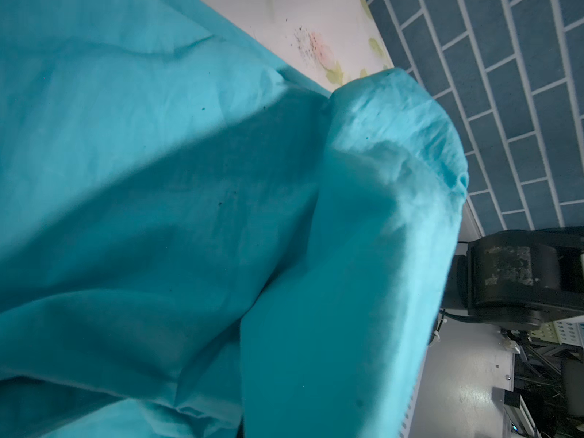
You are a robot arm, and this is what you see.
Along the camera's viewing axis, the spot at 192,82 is 12.3 cm out.
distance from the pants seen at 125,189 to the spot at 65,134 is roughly 2.8 cm
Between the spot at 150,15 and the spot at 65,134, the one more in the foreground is the spot at 65,134.
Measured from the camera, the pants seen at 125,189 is 10.6 cm away.
